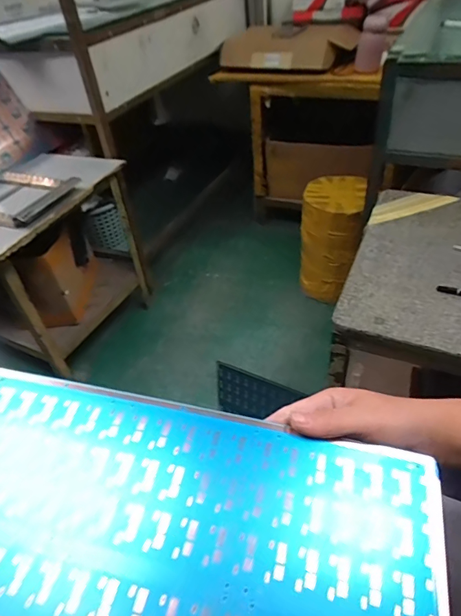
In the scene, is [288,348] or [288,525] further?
[288,348]

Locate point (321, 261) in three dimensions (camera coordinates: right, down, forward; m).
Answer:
(0.272, -0.138, 1.256)

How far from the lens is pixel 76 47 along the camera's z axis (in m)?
0.946

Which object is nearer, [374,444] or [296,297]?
[374,444]

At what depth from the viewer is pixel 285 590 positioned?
0.254 m

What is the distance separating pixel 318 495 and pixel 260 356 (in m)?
0.926

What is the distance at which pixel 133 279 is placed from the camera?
1.367 m

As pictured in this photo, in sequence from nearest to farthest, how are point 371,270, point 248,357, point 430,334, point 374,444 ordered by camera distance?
point 374,444, point 430,334, point 371,270, point 248,357

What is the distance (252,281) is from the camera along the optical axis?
144.8 cm

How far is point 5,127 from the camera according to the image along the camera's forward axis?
1.068m

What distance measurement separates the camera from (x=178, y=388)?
1155 mm

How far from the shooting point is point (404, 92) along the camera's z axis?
0.711 metres

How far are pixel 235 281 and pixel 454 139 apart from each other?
2.694 feet

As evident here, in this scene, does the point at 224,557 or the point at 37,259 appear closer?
the point at 224,557

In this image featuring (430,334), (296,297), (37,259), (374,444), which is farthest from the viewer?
(296,297)

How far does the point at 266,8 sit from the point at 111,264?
1.039 meters

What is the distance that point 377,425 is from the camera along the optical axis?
1.005 ft

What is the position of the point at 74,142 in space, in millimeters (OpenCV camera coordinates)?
(-718, -760, 1929)

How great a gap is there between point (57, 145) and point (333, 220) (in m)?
1.455

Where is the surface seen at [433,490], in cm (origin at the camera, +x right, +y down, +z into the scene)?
(13.8, 12.4, 28.6)

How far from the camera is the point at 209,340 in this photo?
1.270 metres

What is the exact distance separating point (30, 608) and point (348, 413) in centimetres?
23.8

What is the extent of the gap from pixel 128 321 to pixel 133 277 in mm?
145
